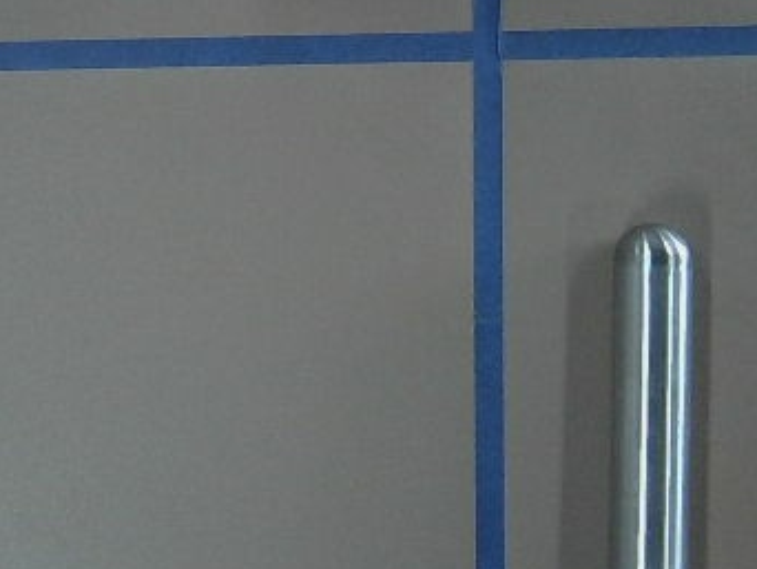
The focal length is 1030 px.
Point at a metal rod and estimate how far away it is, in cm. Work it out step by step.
Location: (654, 463)
Opposite edges: (616, 463), (691, 464)
Apparent size = sqrt((691 - 616)^2 + (464 - 463)^2) = 75 px
True size ≈ 2.5 cm
Distance from the camera = focal length * true size / apparent size = 1030 * 2.5 / 75 = 34.3 cm
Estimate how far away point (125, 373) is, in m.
0.355
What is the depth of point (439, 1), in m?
0.343
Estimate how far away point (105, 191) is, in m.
0.351
